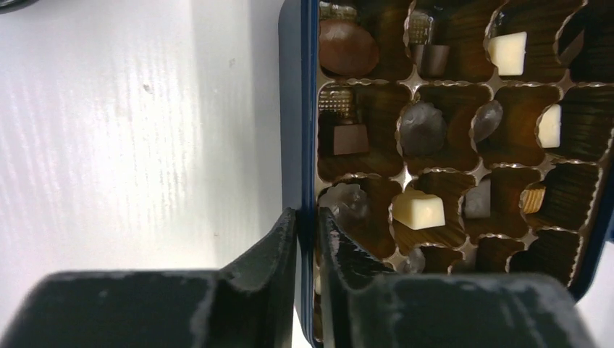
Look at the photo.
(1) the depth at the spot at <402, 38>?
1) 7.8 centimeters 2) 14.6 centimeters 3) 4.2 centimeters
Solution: 2
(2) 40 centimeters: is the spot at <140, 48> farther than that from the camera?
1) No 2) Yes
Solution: 1
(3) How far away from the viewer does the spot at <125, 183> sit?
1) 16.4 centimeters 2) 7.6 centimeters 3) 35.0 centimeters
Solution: 1
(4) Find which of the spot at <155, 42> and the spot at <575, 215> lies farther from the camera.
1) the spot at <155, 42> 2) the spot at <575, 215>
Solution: 2
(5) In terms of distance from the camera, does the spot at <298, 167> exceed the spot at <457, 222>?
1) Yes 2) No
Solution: 2
